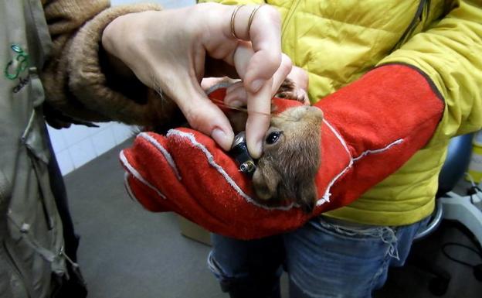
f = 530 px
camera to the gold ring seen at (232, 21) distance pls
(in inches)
13.3in
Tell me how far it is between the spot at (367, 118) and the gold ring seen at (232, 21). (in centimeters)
12.3cm
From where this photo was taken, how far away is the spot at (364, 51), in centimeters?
42.9cm
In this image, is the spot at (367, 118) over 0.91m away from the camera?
nope
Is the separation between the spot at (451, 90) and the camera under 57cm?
yep
